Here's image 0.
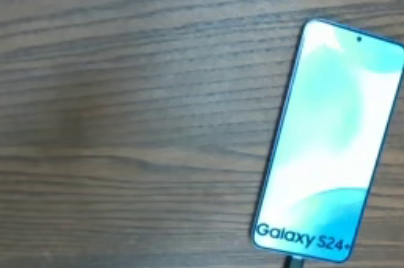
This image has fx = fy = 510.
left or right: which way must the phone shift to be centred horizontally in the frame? left
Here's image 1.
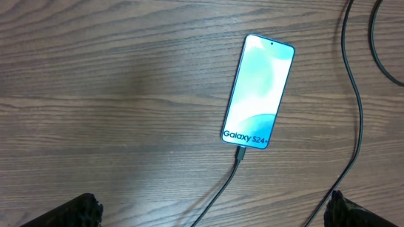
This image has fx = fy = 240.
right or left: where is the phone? right
